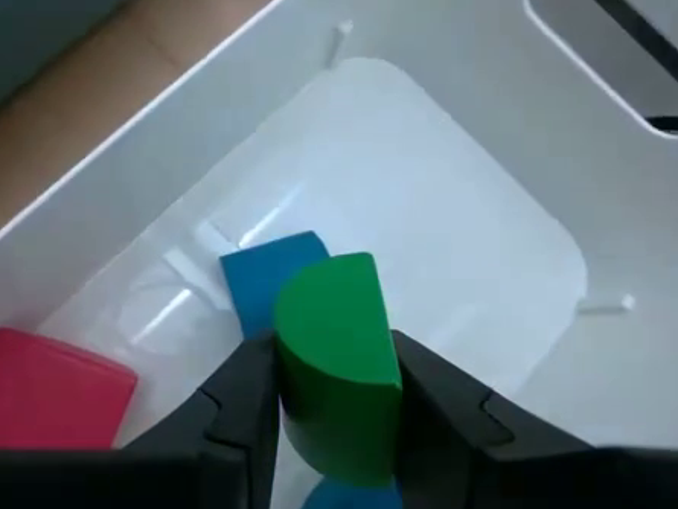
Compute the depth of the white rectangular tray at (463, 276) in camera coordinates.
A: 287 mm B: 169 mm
B

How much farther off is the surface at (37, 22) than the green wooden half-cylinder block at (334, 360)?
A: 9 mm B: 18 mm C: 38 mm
C

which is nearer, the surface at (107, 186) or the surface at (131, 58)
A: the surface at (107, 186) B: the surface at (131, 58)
A

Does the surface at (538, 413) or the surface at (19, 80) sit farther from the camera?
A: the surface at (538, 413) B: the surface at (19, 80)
A

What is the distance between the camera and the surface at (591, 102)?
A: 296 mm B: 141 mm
B

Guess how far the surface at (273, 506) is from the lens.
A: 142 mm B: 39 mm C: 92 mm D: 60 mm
A

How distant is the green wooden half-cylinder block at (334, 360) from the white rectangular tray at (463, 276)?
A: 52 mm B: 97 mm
B

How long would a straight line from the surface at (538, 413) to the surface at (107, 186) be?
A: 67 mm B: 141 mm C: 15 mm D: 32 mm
B

